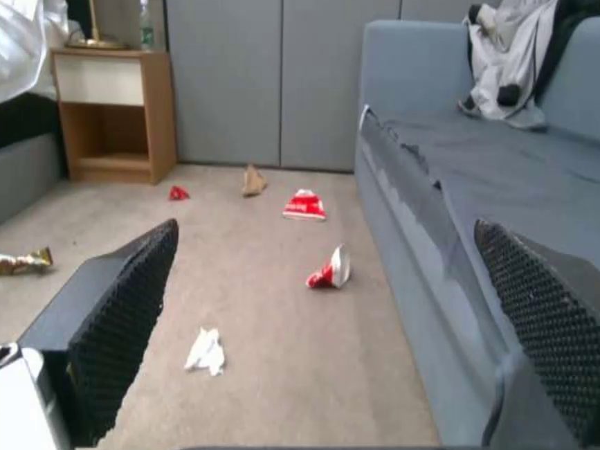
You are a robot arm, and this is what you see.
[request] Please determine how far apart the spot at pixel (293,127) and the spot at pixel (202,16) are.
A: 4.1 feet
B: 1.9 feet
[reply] B: 1.9 feet
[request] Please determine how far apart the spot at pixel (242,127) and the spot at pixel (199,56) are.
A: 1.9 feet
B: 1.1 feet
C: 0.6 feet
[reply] B: 1.1 feet
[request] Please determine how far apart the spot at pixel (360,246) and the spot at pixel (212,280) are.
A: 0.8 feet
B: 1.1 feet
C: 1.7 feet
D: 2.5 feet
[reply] C: 1.7 feet
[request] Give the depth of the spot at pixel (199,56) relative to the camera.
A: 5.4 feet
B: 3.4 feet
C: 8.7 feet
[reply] A: 5.4 feet
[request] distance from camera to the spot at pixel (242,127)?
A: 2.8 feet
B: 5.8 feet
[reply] B: 5.8 feet
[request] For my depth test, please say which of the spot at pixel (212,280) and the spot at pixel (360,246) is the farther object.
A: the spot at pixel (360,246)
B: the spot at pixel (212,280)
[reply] A: the spot at pixel (360,246)
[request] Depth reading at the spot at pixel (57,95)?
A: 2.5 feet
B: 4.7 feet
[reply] B: 4.7 feet
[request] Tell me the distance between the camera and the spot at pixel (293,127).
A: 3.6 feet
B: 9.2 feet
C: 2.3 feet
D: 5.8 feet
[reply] D: 5.8 feet
